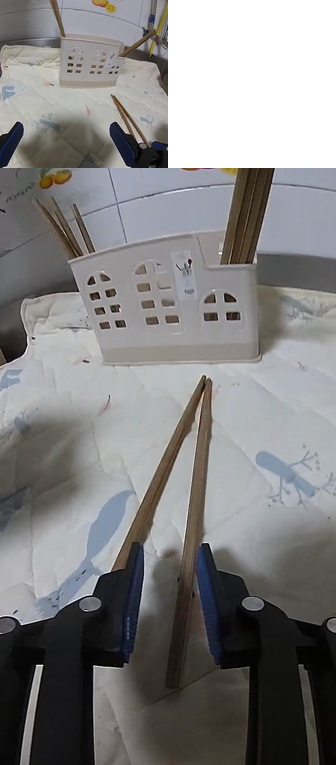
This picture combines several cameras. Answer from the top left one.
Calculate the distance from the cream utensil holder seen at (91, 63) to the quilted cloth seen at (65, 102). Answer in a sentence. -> A string stretched from the cream utensil holder seen at (91, 63) to the quilted cloth seen at (65, 102) would measure 0.117 m.
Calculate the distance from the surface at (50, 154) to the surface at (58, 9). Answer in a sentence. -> A string stretched from the surface at (50, 154) to the surface at (58, 9) would measure 0.290 m.
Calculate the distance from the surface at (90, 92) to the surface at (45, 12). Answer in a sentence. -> A string stretched from the surface at (90, 92) to the surface at (45, 12) would measure 0.298 m.
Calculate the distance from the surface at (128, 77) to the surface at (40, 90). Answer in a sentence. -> A string stretched from the surface at (128, 77) to the surface at (40, 90) would measure 0.345 m.
